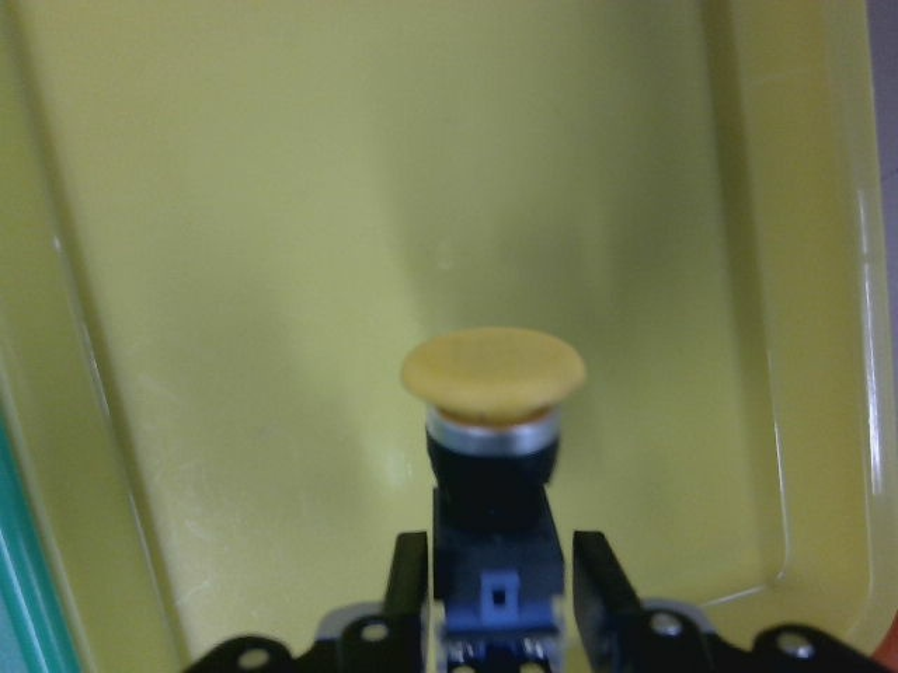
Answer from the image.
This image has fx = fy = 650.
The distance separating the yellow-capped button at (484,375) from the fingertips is 5.1 centimeters.
